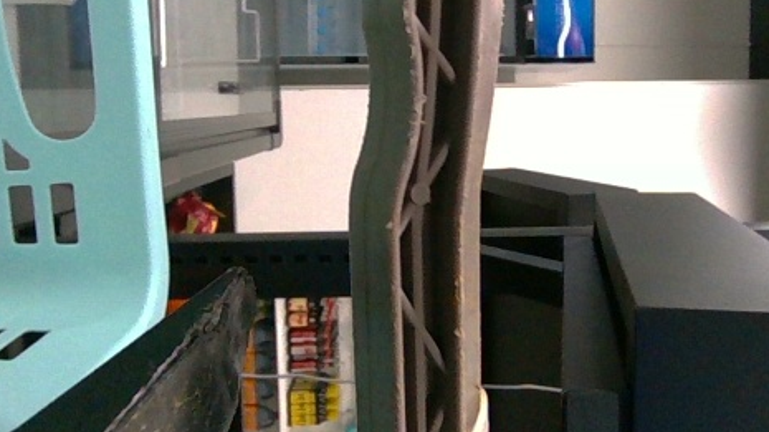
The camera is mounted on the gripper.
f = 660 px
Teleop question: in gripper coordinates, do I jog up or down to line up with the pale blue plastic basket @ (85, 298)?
down
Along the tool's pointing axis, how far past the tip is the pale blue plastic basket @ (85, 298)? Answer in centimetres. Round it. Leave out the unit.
11
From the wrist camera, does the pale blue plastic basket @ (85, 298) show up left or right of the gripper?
left
